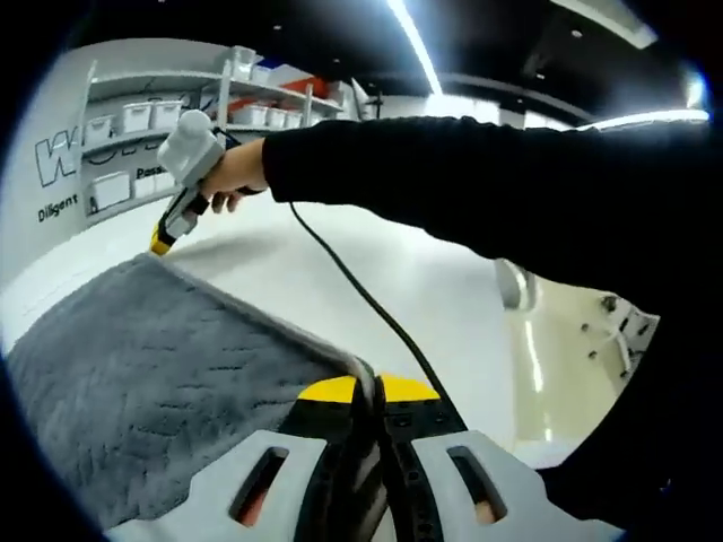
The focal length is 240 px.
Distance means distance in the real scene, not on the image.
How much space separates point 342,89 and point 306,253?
5.106 metres

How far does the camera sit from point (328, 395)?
8.9cm

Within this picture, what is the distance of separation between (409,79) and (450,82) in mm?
910

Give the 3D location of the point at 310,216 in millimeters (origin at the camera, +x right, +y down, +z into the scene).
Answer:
(-124, -120, 515)

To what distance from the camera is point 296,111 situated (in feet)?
10.385

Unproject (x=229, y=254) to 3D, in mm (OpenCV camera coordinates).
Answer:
(-204, -23, 319)

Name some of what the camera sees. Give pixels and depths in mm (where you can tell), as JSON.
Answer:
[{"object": "black sleeve", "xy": [475, 192]}, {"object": "grey towel", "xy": [147, 373]}, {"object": "black cable", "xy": [375, 306]}, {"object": "white table", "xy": [305, 260], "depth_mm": 318}]

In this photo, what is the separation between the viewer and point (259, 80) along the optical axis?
1952mm

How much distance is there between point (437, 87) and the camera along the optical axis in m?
3.747

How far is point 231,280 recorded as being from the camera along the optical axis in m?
0.256

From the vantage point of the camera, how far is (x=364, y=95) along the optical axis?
1608mm

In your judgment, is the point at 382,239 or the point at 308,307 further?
the point at 382,239

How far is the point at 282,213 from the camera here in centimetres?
52.6

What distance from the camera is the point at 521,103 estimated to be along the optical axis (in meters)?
3.506

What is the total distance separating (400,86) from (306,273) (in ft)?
18.811

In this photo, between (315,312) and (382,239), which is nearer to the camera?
(315,312)

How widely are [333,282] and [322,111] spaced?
4.657 meters
